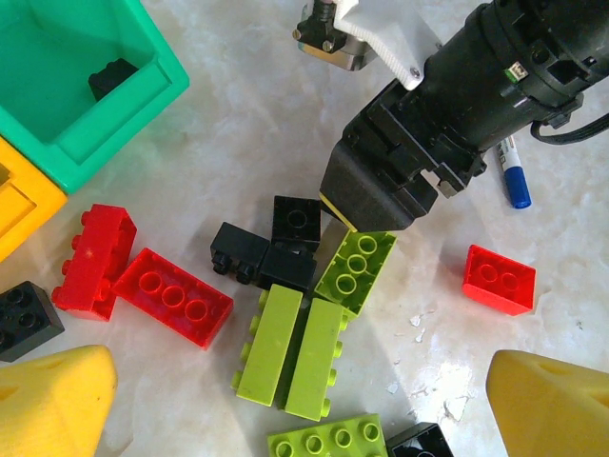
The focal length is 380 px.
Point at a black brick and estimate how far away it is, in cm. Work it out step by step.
Position in the image: (114, 76)
Endpoints: (91, 90), (128, 62)
Span in the image = √((128 - 91)² + (90 - 62)²) = 46 px
Physical span ≈ 3.3 cm
Distance from the camera = focal length × physical span / span in the image = 380 × 3.3 / 46 = 27.3 cm
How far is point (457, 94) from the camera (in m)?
0.173
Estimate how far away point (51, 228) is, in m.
0.246
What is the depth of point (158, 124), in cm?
29.3
